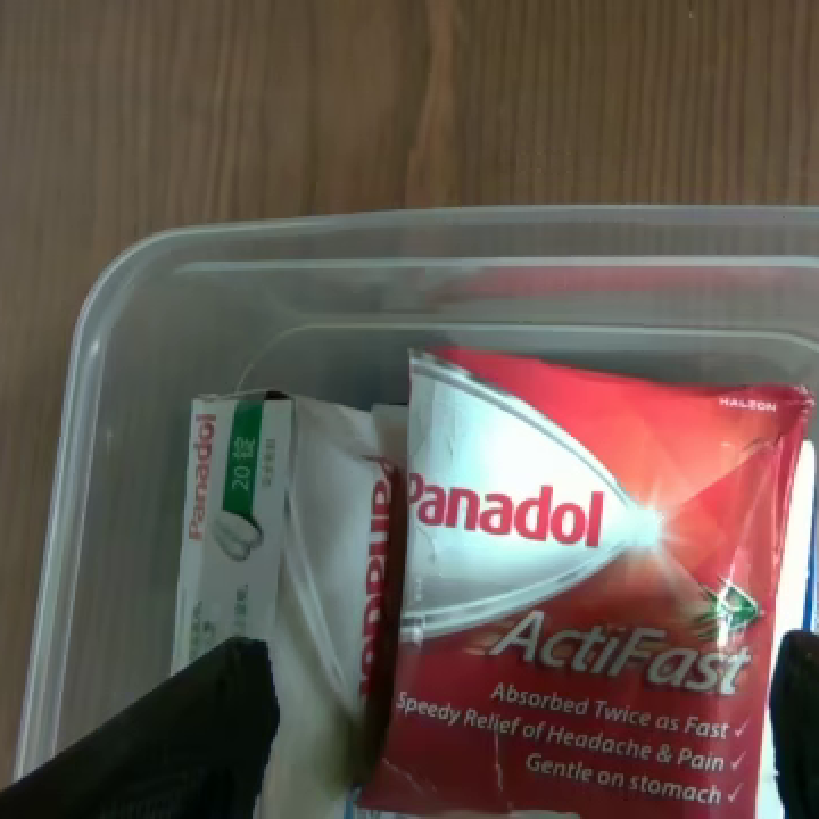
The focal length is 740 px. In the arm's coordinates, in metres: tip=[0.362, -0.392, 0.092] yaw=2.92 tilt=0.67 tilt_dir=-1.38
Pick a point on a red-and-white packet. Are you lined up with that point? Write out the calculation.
Red-and-white packet: pixel (601, 481)
Spot straight below the gripper: (548, 641)
Gap right in the image ~ 0.009 m
Gap up in the image ~ 0.027 m
Image right, in the arm's axes = (cos(yaw), sin(yaw)) = (cos(2.92), sin(2.92)) = (-0.976, 0.220)
Image up, in the arm's axes = (-sin(yaw), cos(yaw)) = (-0.220, -0.976)
Move = gap right * image right + gap up * image up = 0.009 * (-0.976, 0.220) + 0.027 * (-0.220, -0.976) = (-0.015, -0.024) m
New position = tip + move = (0.362, -0.392) + (-0.015, -0.024) = (0.347, -0.416) m
Distance to move = sqrt((-0.015)**2 + (-0.024)**2) = 0.028 m
Lined up (within 0.02 m)? 0.028 >= 0.02, so no
